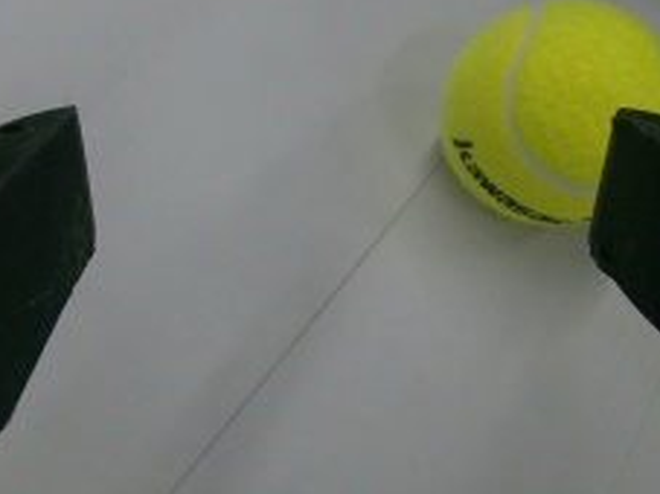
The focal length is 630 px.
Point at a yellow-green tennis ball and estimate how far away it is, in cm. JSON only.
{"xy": [565, 62], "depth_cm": 16.1}
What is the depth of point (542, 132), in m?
0.16
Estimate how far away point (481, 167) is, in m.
0.18
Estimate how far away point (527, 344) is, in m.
0.19
